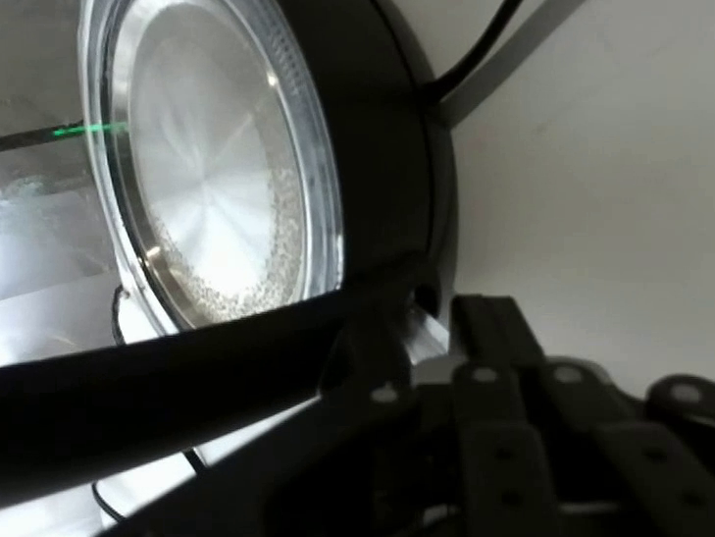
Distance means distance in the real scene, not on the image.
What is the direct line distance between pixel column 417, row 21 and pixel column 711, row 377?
12.6cm
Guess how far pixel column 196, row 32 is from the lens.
21.1cm
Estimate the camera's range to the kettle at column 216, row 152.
22.4cm
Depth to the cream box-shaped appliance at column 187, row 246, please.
I can't find the cream box-shaped appliance in this picture.
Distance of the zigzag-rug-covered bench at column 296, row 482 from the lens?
No zigzag-rug-covered bench in view, so I can't say.
